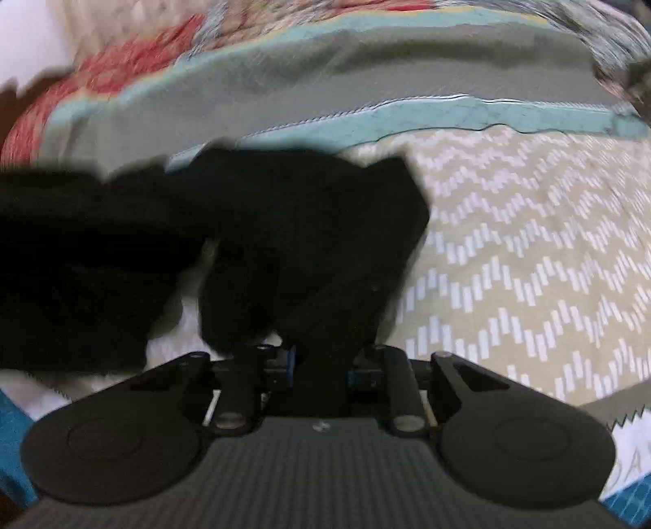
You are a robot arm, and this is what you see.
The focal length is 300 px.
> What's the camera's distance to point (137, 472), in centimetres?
3.6 centimetres
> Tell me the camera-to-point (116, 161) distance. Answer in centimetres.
49.1 centimetres
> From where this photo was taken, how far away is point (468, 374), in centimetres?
7.9 centimetres
